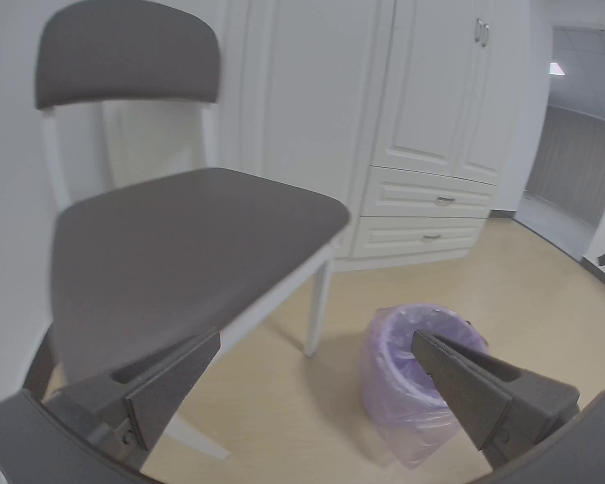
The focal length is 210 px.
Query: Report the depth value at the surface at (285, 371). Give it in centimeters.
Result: 51.0 centimeters
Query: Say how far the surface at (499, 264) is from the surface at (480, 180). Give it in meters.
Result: 0.629 meters
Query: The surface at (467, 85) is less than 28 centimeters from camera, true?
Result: No
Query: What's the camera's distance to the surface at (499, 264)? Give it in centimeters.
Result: 99.3 centimeters
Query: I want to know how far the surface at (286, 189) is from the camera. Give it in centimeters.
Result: 35.9 centimeters
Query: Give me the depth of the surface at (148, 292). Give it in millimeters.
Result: 140 millimeters
